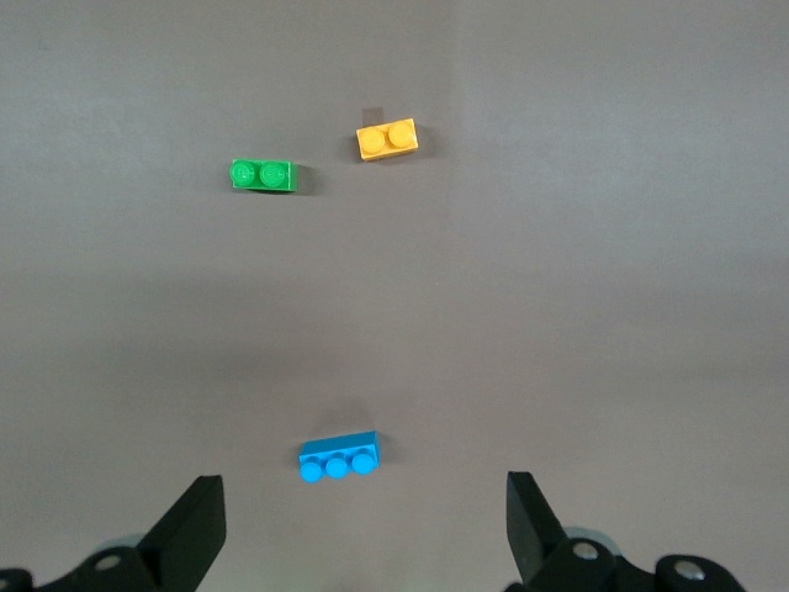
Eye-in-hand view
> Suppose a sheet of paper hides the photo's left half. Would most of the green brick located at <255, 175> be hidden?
yes
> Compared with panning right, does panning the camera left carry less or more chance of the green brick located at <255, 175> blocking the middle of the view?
more
